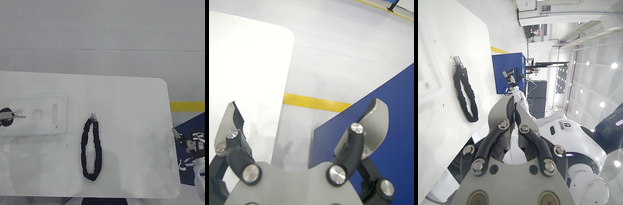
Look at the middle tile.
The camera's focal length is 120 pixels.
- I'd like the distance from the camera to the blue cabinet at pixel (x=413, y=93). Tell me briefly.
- Roughly 8.1 inches.
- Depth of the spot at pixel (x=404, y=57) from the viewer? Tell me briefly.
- Somewhere near 62.8 inches.
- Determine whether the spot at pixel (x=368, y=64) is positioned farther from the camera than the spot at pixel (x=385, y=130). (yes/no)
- yes
